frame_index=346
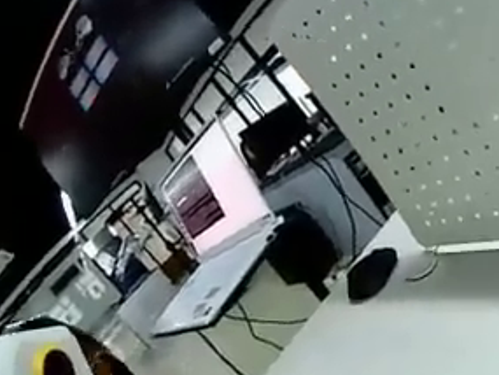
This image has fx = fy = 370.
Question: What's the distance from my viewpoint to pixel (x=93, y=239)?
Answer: 520.8 cm.

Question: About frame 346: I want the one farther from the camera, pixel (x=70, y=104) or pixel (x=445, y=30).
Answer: Pixel (x=70, y=104).

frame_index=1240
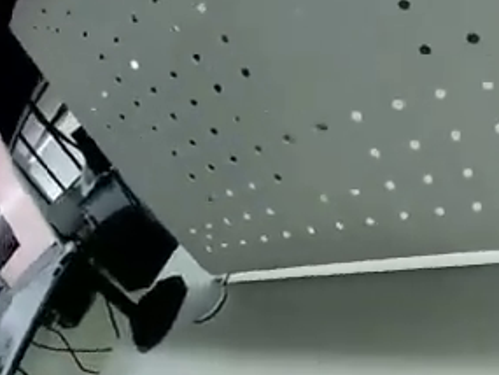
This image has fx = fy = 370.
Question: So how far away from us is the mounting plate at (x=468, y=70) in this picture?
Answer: 15.9 cm.

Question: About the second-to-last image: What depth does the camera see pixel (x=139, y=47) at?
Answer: 63.0 cm.

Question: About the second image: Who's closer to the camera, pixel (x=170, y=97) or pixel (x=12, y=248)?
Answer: Pixel (x=170, y=97).

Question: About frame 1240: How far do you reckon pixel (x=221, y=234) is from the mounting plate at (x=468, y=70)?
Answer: 25.4 cm.

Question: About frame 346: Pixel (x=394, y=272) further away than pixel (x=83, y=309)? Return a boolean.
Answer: False

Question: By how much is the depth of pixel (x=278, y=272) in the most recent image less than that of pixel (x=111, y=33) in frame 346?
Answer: 28.8 cm.

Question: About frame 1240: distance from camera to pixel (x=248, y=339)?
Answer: 30.4 cm.

